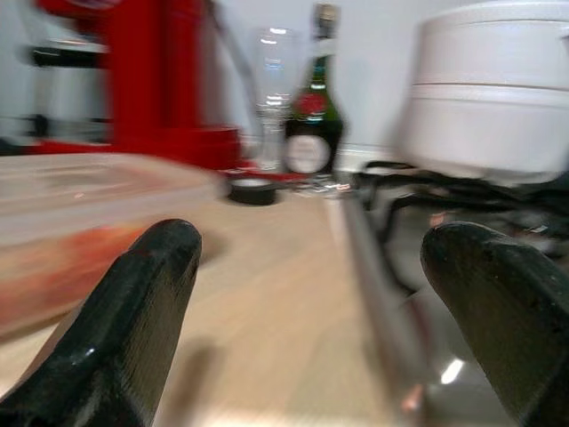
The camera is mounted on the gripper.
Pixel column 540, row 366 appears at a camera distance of 6 centimetres.
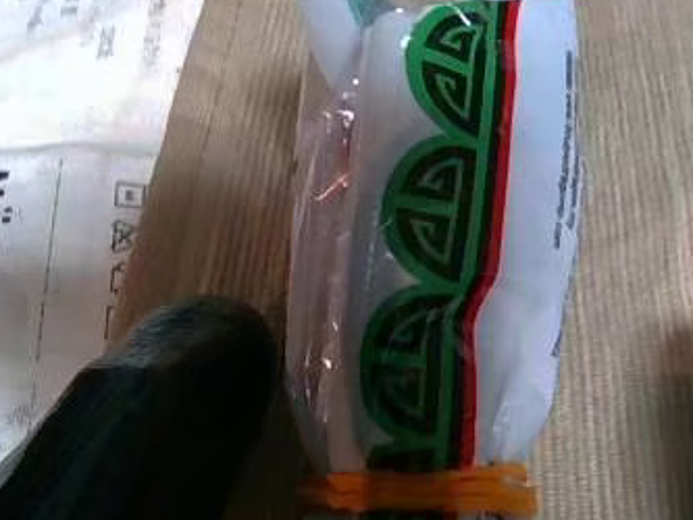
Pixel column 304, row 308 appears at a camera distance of 9 centimetres.
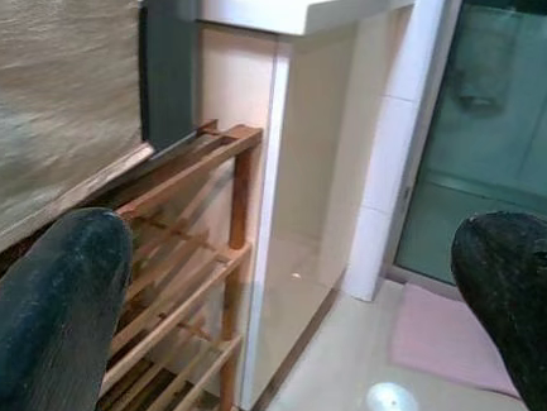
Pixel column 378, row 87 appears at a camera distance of 104 centimetres.
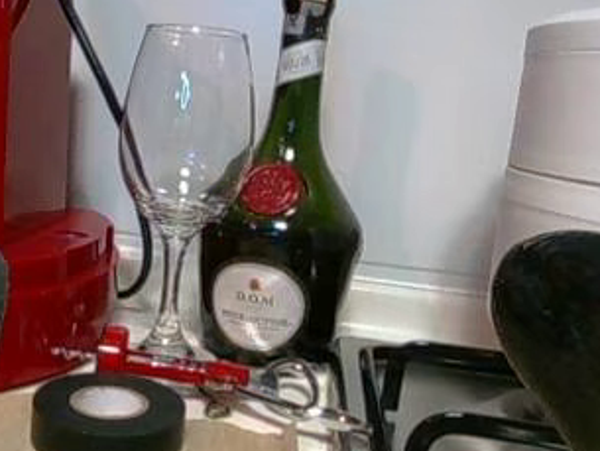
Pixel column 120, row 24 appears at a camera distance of 57 centimetres.
